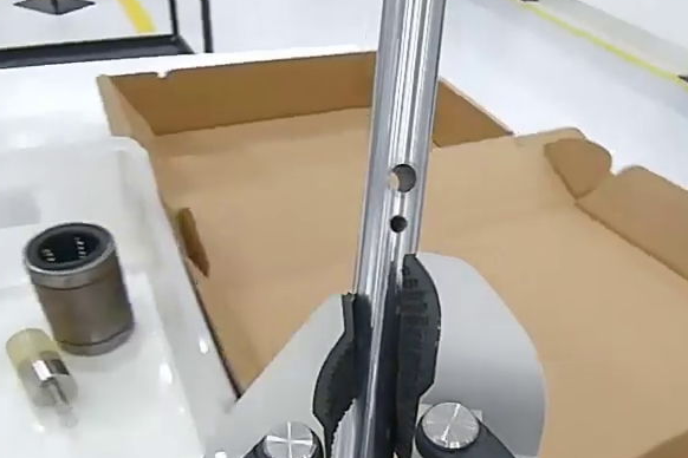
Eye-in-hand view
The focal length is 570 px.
Input: Estimate depth: the shiny metal rod at (404, 93). Report lengths in cm.
Output: 11.9 centimetres.
Input: Guess the length of the dark cylinder at (73, 262). Report lengths in cm.
Output: 8.0 centimetres.
Input: Give me the range from the camera to the dark cylinder at (73, 262). Report lengths in cm.
Output: 31.7 centimetres.
